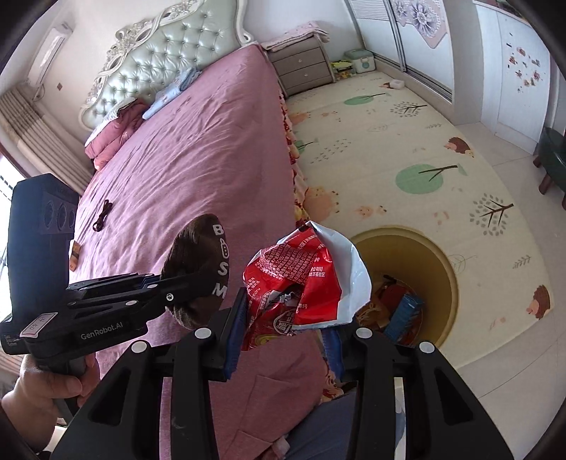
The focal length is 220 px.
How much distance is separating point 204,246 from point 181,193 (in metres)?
0.184

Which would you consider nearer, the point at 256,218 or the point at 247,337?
the point at 247,337

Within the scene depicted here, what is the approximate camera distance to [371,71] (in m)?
1.295

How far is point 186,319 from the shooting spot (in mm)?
142

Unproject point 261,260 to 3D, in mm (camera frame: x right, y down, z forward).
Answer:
(-10, 12, 116)

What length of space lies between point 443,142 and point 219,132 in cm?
97.3

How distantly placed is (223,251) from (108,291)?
0.108 m

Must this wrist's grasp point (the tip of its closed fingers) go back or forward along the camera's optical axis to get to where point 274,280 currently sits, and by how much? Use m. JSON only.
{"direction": "back", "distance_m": 0.023}

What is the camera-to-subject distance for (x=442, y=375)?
0.158 ft

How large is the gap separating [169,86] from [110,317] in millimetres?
2025

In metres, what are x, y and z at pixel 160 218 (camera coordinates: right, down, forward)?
(-0.181, -0.030, 0.289)

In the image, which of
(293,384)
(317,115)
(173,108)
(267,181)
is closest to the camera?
(293,384)

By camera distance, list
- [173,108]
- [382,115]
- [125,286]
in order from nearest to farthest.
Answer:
[125,286]
[173,108]
[382,115]

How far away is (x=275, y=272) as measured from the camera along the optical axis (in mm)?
108

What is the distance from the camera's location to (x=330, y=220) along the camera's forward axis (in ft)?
2.578

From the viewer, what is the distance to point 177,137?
18.59 inches

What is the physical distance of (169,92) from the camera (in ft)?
3.988

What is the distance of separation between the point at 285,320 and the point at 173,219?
9.54 inches

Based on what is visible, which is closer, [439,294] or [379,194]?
[439,294]

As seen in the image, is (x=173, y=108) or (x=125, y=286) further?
(x=173, y=108)

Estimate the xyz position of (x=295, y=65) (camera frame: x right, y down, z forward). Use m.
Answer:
(0.107, -1.288, 1.243)

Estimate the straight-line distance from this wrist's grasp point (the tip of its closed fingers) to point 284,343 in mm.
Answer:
175

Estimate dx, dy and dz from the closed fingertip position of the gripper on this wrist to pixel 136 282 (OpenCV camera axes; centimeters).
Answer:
(-12.6, 0.2, 2.5)

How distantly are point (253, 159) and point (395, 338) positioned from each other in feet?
1.721

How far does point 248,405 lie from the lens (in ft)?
0.562

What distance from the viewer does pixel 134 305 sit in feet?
0.311

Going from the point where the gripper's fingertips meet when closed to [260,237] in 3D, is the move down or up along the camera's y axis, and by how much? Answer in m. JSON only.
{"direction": "up", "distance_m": 0.037}
